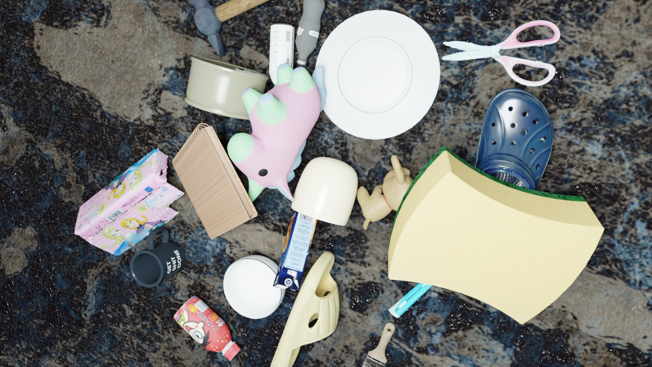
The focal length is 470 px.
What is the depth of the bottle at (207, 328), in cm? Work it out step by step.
Edge pixels: (183, 304), (234, 356)
Real size across the line of sight ~ 14.1 cm
Size in the image = sqrt((234 - 183)**2 + (356 - 304)**2) = 73 px
Distance = focal length * real size / size in the image = 470 * 14.1 / 73 = 90.8 cm
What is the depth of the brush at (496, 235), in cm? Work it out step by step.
Edge pixels: (401, 203), (583, 269)
Real size across the line of sight ~ 27.8 cm
Size in the image = sqrt((583 - 401)**2 + (269 - 203)**2) = 194 px
Distance = focal length * real size / size in the image = 470 * 27.8 / 194 = 67.4 cm
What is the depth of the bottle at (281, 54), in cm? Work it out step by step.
Edge pixels: (278, 23), (276, 84)
Real size across the line of sight ~ 10.3 cm
Size in the image = sqrt((278 - 276)**2 + (84 - 23)**2) = 61 px
Distance = focal length * real size / size in the image = 470 * 10.3 / 61 = 79.4 cm
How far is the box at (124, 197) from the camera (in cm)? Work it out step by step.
Edge pixels: (74, 233), (167, 164)
Real size across the line of sight ~ 22.8 cm
Size in the image = sqrt((167 - 74)**2 + (233 - 164)**2) = 116 px
Distance = focal length * real size / size in the image = 470 * 22.8 / 116 = 92.4 cm
